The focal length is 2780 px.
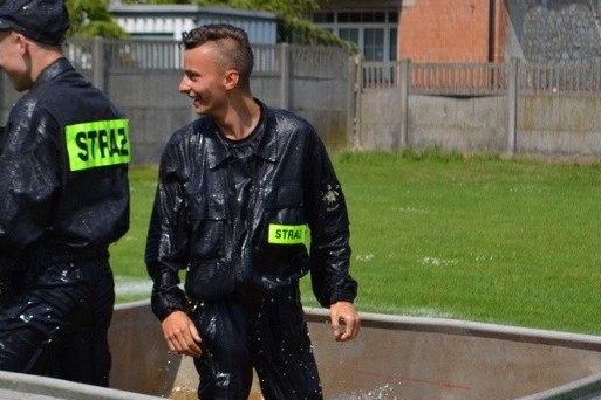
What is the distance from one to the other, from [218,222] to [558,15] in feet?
226

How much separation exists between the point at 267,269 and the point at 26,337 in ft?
3.17

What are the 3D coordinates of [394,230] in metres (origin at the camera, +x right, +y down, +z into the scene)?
(1.05, 0.35, 31.04)

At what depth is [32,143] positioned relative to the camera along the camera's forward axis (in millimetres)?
9715

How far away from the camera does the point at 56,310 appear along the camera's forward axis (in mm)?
9877

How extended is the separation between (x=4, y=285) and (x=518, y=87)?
43.3 meters

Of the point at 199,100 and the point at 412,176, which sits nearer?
the point at 199,100

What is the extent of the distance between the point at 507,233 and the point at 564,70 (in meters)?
22.0

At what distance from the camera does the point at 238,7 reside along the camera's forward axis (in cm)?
6055

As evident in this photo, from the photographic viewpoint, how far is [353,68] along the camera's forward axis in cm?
5635

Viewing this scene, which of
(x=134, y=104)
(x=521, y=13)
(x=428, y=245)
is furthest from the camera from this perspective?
(x=521, y=13)

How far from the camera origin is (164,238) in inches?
407

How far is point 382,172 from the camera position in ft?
161

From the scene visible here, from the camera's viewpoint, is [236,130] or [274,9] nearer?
[236,130]

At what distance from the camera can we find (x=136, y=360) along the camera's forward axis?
12.9m

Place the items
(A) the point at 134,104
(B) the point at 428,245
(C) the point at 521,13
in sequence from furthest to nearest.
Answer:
(C) the point at 521,13 > (A) the point at 134,104 > (B) the point at 428,245

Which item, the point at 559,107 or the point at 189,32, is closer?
the point at 189,32

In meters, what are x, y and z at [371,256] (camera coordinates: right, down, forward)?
(0.68, 0.54, 26.47)

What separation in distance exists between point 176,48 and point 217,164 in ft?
130

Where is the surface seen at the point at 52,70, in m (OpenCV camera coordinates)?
(-0.91, -0.47, 10.16)

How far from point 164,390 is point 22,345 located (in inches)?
140

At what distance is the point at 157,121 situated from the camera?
48.5 meters

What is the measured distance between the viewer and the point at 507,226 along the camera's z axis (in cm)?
3244
